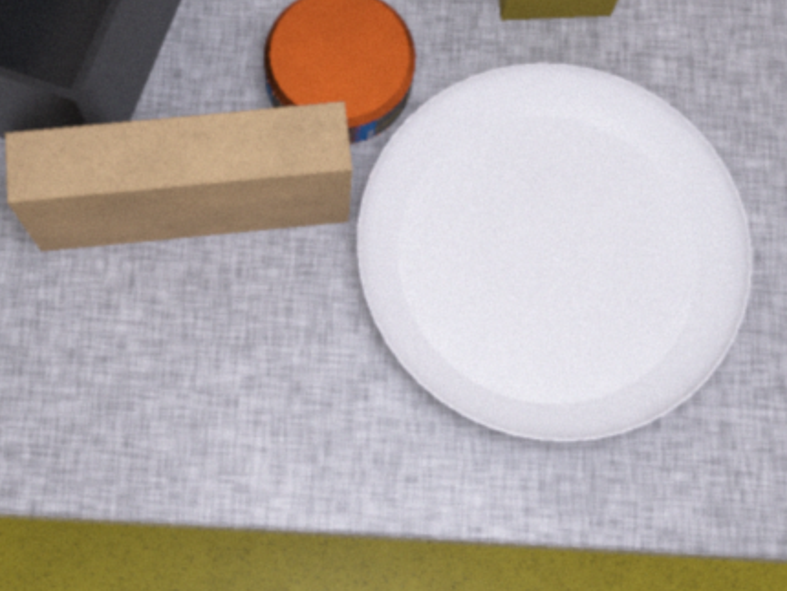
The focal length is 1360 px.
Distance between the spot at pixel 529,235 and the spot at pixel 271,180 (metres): 0.16
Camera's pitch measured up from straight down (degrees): 15
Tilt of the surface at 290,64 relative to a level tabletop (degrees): 0
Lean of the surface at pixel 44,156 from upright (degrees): 90
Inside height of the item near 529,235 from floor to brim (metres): 0.02
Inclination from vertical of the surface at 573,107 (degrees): 59
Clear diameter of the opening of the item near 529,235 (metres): 0.21
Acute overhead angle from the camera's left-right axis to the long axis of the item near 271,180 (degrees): 7
